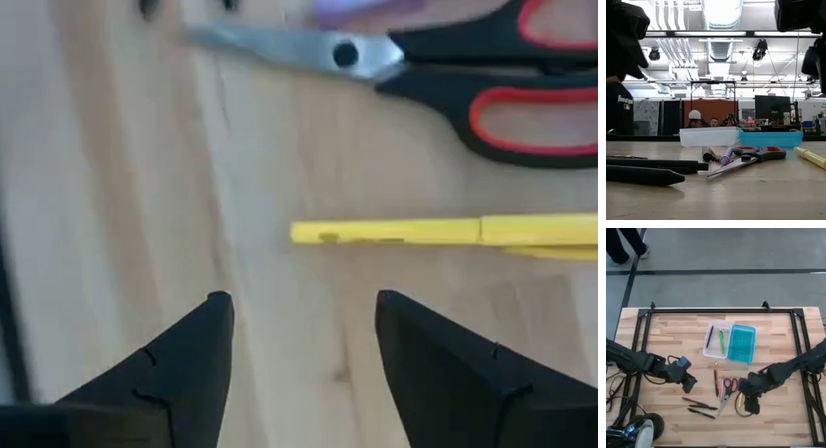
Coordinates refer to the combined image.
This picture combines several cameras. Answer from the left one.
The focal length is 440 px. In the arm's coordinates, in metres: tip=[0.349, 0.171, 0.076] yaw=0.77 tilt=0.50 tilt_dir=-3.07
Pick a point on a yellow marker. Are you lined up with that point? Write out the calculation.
Yellow marker: at (491, 232)
Where the gripper would land: (375, 280)
Error right in the image ≈ 0.043 m
Error up in the image ≈ 0.021 m
Image right, in the arm's axes = (cos(yaw), sin(yaw)) = (cos(0.77), sin(0.77)) = (0.718, 0.696)
Image up, in the arm's axes = (-sin(yaw), cos(yaw)) = (-0.696, 0.718)
Move = error right × image right + error up × image up = 0.043 × (0.718, 0.696) + 0.021 × (-0.696, 0.718) = (0.016, 0.045) m
Target = tip + move = (0.349, 0.171) + (0.016, 0.045) = (0.365, 0.216) m
Length of the move = √(0.016² + 0.045²) = 0.048 m
Lined up (within 0.02 m)? 0.048 ≥ 0.02, so no
